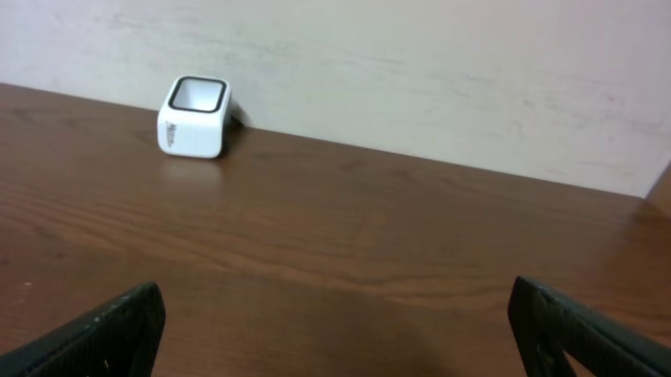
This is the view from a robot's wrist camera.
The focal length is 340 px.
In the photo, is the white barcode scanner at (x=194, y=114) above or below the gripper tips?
Above.
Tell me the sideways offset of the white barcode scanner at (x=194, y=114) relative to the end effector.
18.9 centimeters to the left.
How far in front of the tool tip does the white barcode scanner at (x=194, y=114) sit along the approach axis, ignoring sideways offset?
About 38.3 centimeters.
